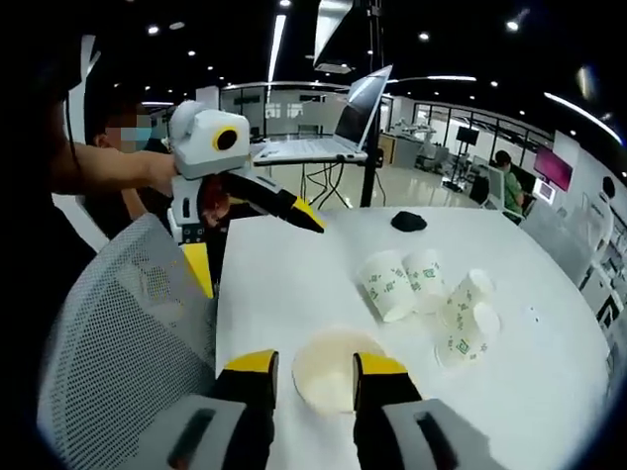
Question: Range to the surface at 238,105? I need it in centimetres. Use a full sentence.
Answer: Measured from the camera, the surface at 238,105 is 483.9 centimetres away.

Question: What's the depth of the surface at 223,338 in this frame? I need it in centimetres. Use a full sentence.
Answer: The camera is separated from the surface at 223,338 by 23.1 centimetres.

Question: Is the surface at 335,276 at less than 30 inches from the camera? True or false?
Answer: True.

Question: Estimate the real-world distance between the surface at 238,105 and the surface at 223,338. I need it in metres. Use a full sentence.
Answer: Taking depth into account, the surface at 238,105 and the surface at 223,338 are 6.354 metres apart.

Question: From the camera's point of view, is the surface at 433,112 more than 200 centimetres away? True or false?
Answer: True.

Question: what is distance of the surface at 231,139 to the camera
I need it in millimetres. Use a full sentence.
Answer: The surface at 231,139 has a depth from the camera of 180 millimetres.

